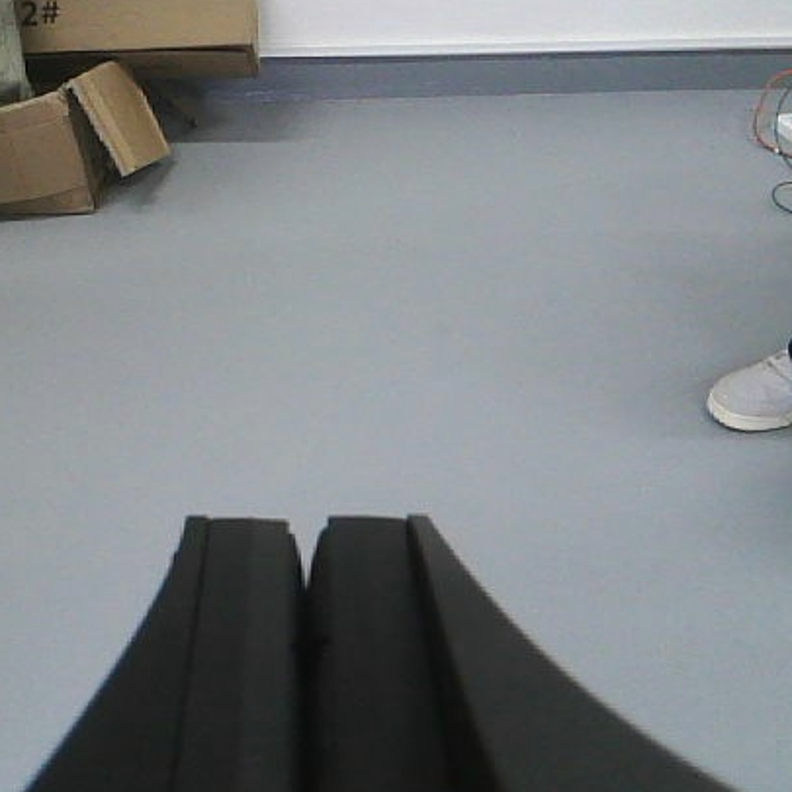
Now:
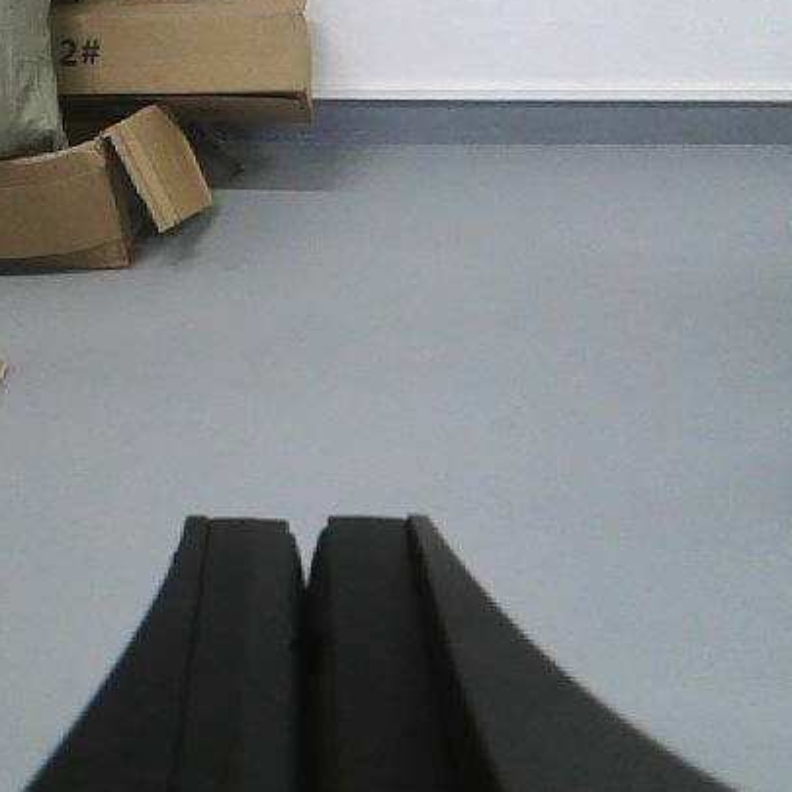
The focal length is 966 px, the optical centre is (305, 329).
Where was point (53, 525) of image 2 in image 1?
[37, 425]
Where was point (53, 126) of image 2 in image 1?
[19, 78]
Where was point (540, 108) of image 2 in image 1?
[471, 62]
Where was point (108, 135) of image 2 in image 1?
[70, 87]
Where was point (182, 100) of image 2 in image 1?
[138, 56]
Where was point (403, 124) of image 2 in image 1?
[345, 80]
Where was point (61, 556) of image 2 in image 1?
[46, 450]
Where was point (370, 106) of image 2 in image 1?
[314, 64]
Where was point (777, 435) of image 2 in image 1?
[678, 328]
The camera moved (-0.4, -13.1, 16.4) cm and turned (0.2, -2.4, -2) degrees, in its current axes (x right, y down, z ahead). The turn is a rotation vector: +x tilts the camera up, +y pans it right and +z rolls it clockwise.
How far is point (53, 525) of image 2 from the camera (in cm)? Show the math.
Match in image 1: (37, 425)
Lens distortion: small
With the camera's turn undone = (37, 425) rotated by (-0.2, 2.4, 2) degrees = (77, 419)
Shift in y = 419 - 525 = -106 px
Pixels from centre = 419 - 329 = 90 px
Depth = (focal length · move down - pixels from centre · move ahead) / shift = (966 · (-13.1) - 90 · 16.4) / (-106) = (-12654.6 - 1476) / (-106) = -14130.6 / (-106) = 133.3 cm
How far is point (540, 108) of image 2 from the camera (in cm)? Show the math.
Match in image 1: (471, 62)
Lens distortion: small
With the camera's turn undone = (471, 62) rotated by (-0.2, 2.4, 2) degrees = (522, 70)
Shift in y = 70 - 108 = -38 px
Pixels from centre = 70 - 329 = -259 px
Depth = (focal length · move down - pixels from centre · move ahead) / shift = (966 · (-13.1) - (-259) · 16.4) / (-38) = (-12654.6 - (-4247.6)) / (-38) = -8407 / (-38) = 221.2 cm
